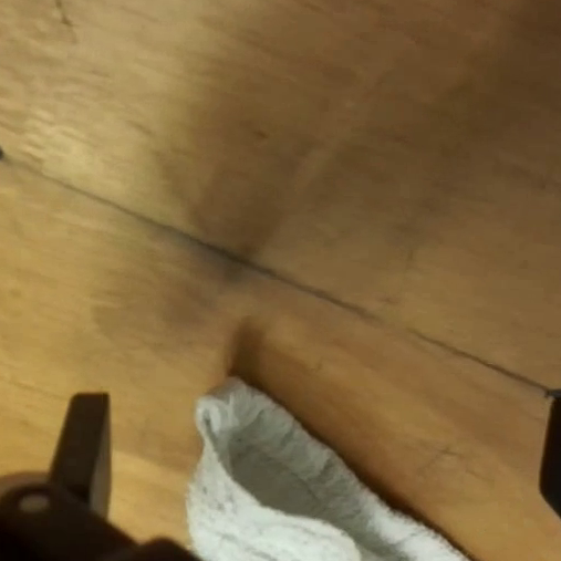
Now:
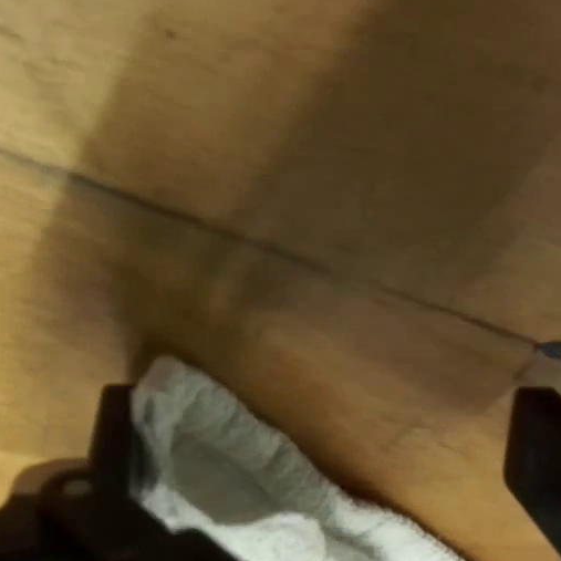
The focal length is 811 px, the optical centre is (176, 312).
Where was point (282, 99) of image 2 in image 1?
[343, 186]
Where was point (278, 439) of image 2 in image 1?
[326, 454]
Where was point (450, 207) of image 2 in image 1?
[474, 274]
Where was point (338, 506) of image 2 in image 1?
[376, 512]
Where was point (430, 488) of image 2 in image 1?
[458, 508]
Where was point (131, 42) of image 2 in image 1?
[231, 140]
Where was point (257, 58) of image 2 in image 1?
[324, 155]
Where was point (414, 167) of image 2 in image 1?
[445, 242]
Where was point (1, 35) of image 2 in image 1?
[138, 131]
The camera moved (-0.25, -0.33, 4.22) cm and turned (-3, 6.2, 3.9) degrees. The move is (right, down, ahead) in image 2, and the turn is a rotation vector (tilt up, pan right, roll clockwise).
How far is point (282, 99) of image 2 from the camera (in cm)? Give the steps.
Same point in image 1: (343, 186)
Lens distortion: small
With the camera's turn undone = (343, 186) rotated by (3, -6.2, -3.9) degrees = (244, 136)
Parallax in x = 244 - 282 = -38 px
Pixels from centre = 244 - 176 = 68 px
Depth = (focal length * move right - pixels from centre * move ahead) / parallax = (811 * (-0.25) - 68 * 4.22) / (-38) = (-202.75 - 286.96) / (-38) = -489.71 / (-38) = 12.9 cm
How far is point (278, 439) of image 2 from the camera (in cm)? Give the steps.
Same point in image 1: (326, 454)
Lens distortion: small
With the camera's turn undone = (326, 454) rotated by (3, -6.2, -3.9) degrees = (244, 402)
Parallax in y = 402 - 439 = -37 px
Pixels from centre = 402 - 312 = 90 px
Depth = (focal length * move down - pixels from centre * move ahead) / parallax = (811 * (-0.33) - 90 * 4.22) / (-37) = (-267.63 - 379.8) / (-37) = -647.43 / (-37) = 17.5 cm
